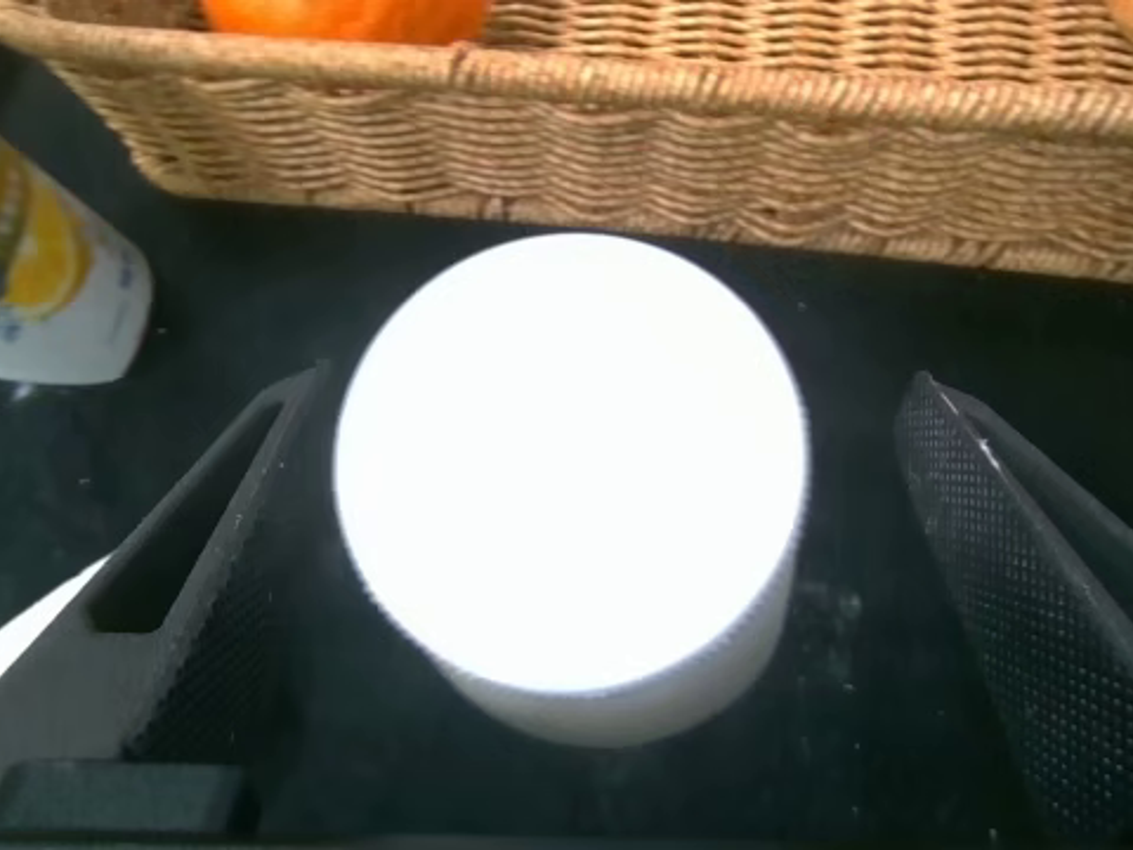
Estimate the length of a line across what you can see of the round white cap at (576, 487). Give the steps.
Actual size ≈ 4.1 cm
Edges: (335, 448), (801, 525)
Size in the image = √((801 - 335)² + (525 - 448)²) = 472 px
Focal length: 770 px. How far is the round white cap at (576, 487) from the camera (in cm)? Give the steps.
Depth = focal length × actual size / size in the image = 770 × 4.1 / 472 = 6.7 cm
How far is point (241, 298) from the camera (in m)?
0.24
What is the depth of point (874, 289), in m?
0.22
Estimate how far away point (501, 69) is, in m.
0.17
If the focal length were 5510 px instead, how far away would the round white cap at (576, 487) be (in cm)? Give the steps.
Depth = focal length × actual size / size in the image = 5510 × 4.1 / 472 = 47.9 cm
